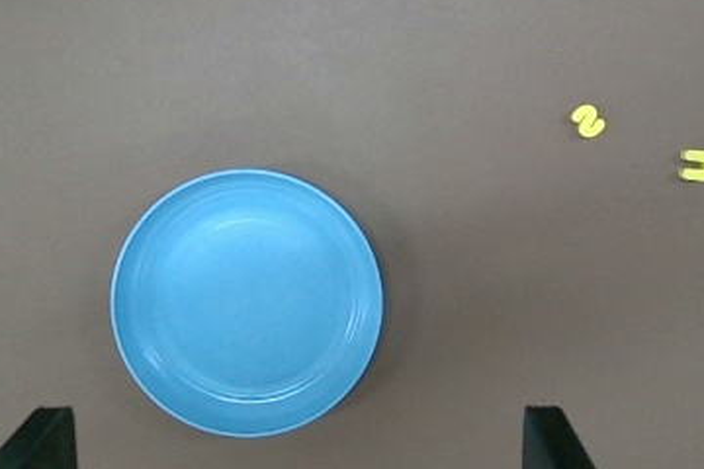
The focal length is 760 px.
Side offset from my fingertips to the blue plate at column 247, row 301, in cm? No need to be exact. Answer in a sentence. Answer: The left/right gap between the gripper fingers and the blue plate at column 247, row 301 measures 7 cm left.
if the hand moves 80 cm straight ahead, does it still fall short of the blue plate at column 247, row 301 Answer: No.
